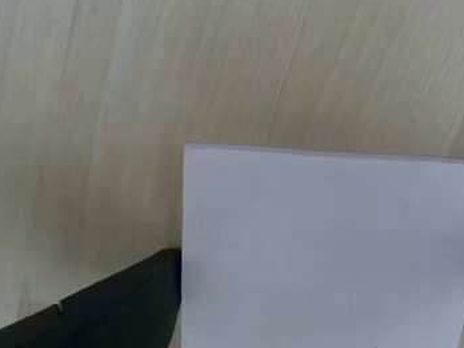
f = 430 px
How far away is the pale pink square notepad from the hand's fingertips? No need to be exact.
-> 1 centimetre
